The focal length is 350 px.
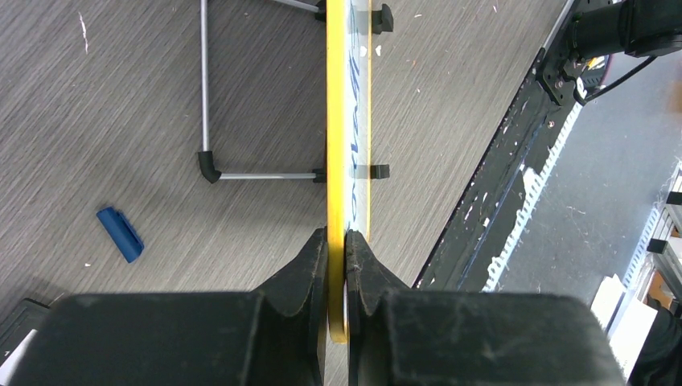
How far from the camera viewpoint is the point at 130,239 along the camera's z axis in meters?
0.250

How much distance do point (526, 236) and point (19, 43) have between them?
562 millimetres

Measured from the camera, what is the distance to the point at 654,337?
2.517 ft

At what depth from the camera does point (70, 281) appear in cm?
24.2

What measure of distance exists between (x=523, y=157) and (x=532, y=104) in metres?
0.072

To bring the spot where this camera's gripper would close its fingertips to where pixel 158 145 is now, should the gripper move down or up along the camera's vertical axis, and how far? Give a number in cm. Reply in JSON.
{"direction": "up", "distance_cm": 5.5}

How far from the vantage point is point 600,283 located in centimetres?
61.6

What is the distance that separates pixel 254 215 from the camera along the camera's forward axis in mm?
302

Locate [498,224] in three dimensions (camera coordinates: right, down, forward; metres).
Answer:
(0.209, 0.039, 0.459)

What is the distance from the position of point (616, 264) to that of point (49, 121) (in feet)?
2.737

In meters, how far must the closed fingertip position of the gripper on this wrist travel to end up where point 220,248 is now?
0.174

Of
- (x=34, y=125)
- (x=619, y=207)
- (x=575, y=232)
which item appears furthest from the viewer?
(x=619, y=207)

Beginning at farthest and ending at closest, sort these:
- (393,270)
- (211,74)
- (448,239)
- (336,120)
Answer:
(448,239) → (393,270) → (211,74) → (336,120)

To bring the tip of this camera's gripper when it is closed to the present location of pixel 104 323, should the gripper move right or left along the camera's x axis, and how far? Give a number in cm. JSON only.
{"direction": "left", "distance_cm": 2.0}

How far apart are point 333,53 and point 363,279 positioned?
0.075 m

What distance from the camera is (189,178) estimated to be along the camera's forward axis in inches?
10.74

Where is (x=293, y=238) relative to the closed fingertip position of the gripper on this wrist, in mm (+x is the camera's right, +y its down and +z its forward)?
(-41, 22, 172)

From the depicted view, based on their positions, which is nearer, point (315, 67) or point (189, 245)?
point (189, 245)

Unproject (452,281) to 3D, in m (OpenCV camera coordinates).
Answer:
(0.139, 0.106, 0.430)

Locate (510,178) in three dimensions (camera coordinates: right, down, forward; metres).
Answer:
(0.227, -0.022, 0.462)

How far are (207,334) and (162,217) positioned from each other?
0.266m

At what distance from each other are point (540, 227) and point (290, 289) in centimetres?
52.3

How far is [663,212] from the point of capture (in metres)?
0.715

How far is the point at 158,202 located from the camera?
26.4cm

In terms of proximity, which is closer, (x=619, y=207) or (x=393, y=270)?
(x=393, y=270)

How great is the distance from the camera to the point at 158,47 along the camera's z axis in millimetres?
253

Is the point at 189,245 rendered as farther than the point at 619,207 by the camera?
No
